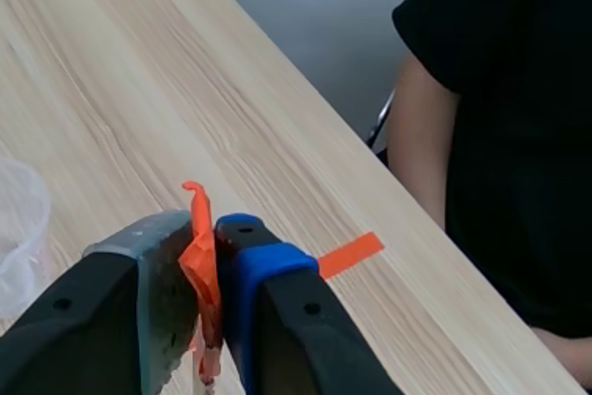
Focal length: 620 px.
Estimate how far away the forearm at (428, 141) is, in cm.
74.2
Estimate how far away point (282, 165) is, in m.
0.57
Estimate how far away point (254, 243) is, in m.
0.11
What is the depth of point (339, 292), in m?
0.51
